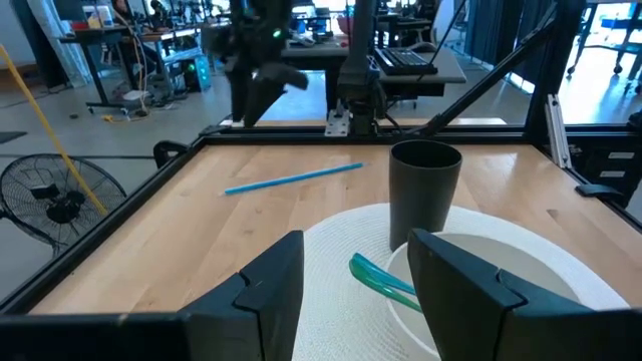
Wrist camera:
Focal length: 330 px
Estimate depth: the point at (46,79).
I'd estimate 4.76 m.
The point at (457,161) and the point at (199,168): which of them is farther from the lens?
The point at (199,168) is further.
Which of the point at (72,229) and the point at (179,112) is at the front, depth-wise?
The point at (72,229) sits closer.
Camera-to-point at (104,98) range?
4.07 m or so.
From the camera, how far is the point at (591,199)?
The camera is 0.49 m from the point at (591,199).
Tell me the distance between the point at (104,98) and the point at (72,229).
About 3.23 m, straight-line.
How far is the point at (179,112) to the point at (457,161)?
4.18 m or so.
